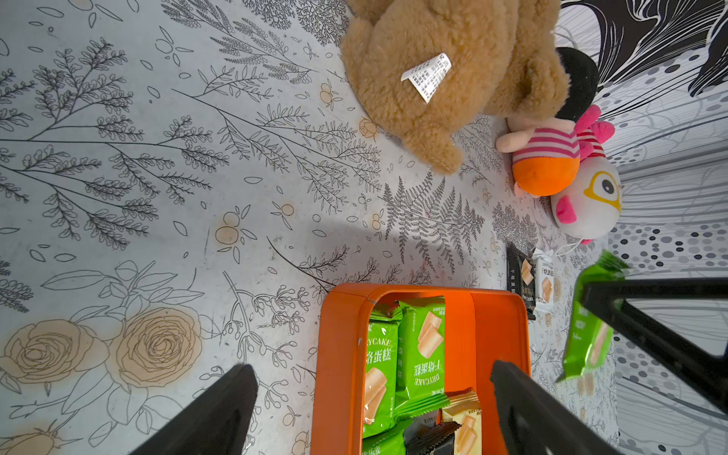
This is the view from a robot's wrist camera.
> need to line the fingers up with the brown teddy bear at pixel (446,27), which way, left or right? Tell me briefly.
Going by the photo, right.
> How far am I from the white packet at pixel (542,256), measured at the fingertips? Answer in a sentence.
I estimate 373 mm.
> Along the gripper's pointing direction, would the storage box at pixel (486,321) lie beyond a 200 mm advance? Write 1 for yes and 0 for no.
0
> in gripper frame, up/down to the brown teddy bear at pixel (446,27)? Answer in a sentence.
Shift 121 mm up to line up.
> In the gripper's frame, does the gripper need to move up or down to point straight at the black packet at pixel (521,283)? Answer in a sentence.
The gripper should go down.
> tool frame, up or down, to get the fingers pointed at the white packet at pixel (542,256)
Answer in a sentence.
It's down.
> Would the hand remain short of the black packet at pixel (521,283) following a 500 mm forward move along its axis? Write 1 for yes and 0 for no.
0
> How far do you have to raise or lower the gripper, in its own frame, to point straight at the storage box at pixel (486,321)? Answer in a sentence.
It's 119 mm down.
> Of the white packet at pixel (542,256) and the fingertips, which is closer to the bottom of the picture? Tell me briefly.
The fingertips are nearer the bottom of the picture than the white packet at pixel (542,256).
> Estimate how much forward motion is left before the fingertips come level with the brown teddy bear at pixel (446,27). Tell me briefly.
137 mm more.
